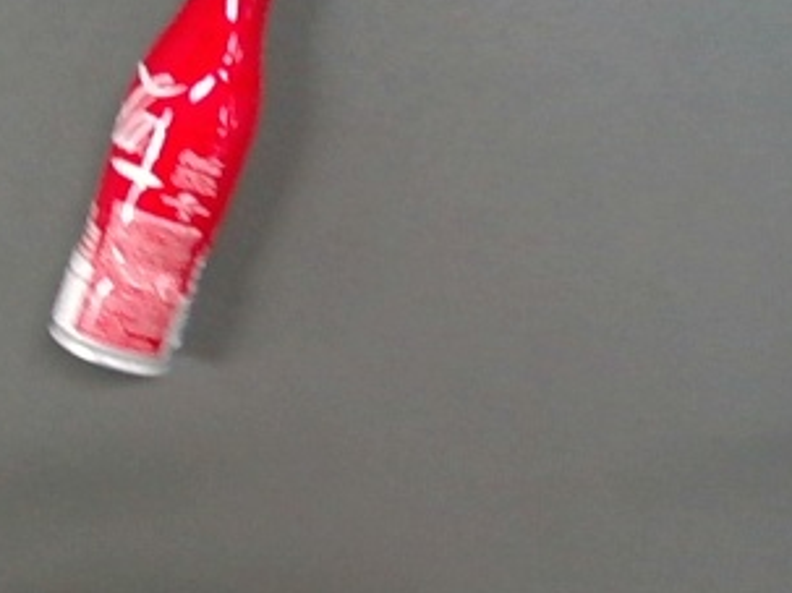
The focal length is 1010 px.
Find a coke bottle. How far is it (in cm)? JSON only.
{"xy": [181, 134], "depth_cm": 37.8}
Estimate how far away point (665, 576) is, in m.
0.479
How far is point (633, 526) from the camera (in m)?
0.473
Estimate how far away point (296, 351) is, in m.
0.447
